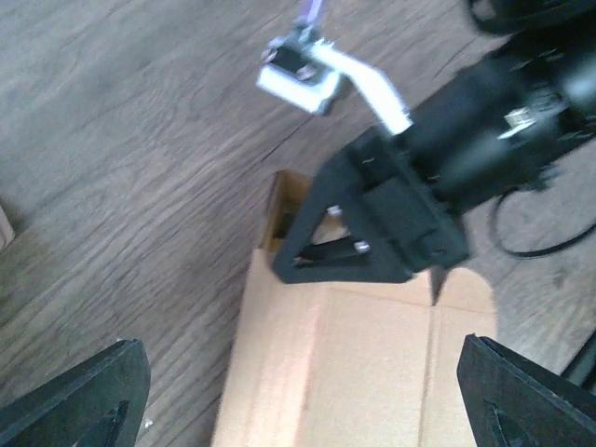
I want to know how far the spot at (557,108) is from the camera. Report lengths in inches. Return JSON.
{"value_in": 5}
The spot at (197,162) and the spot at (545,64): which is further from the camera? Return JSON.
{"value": "spot at (197,162)"}
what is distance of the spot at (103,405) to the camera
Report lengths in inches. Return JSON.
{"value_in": 3}
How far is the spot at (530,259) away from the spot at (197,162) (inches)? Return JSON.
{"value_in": 12}
